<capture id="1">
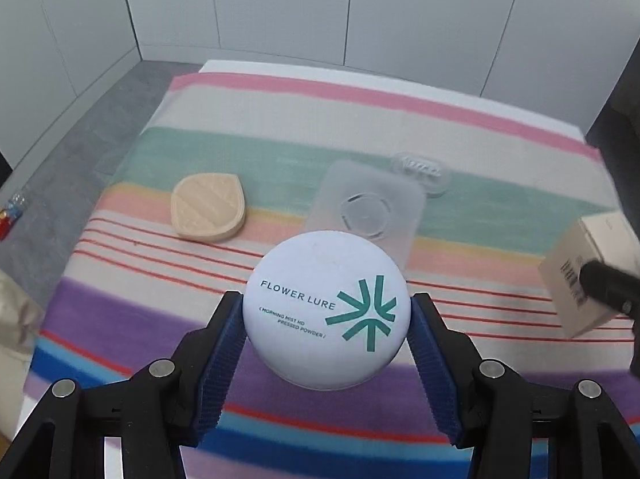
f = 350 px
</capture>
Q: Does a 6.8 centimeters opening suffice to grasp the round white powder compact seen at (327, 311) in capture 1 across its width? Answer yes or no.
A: Yes.
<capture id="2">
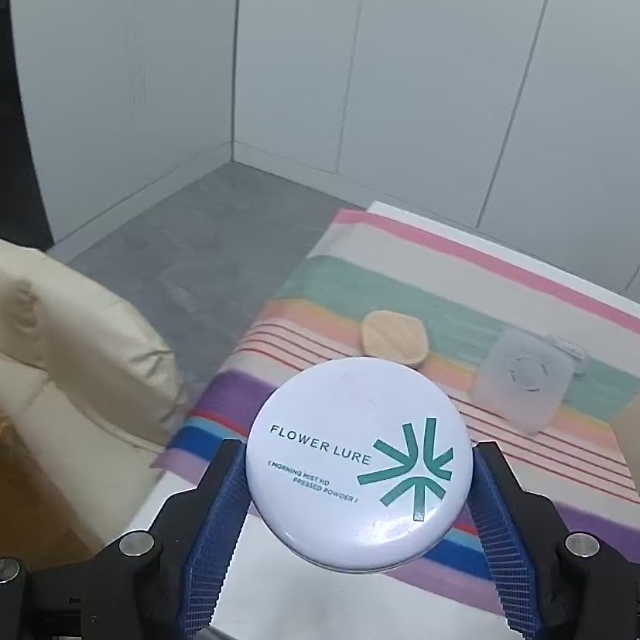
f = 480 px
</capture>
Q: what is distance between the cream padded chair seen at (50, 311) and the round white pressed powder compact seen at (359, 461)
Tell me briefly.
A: They're about 37 centimeters apart.
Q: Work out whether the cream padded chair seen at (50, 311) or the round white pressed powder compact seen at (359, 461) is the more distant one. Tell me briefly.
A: The cream padded chair sits farther back.
